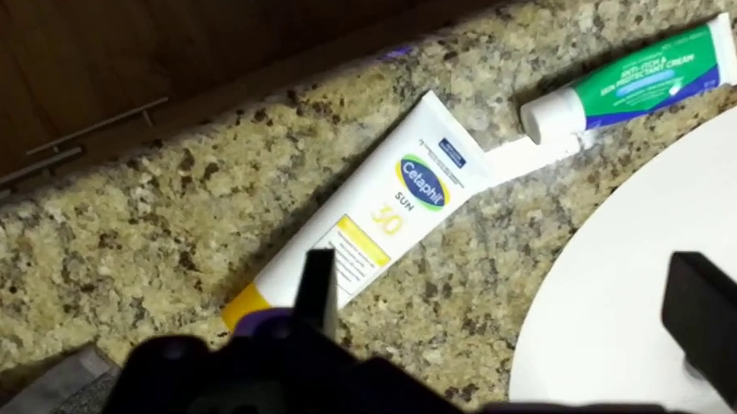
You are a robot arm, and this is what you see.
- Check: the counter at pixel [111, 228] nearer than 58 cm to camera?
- Yes
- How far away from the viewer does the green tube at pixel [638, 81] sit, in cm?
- About 29.5 cm from the camera.
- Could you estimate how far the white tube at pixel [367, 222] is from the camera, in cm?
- It's 30.9 cm away.
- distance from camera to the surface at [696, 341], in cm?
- Maybe 14.2 cm.
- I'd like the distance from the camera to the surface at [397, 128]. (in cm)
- Somewhere near 30.9 cm.
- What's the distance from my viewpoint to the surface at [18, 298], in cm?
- It's about 33.9 cm away.
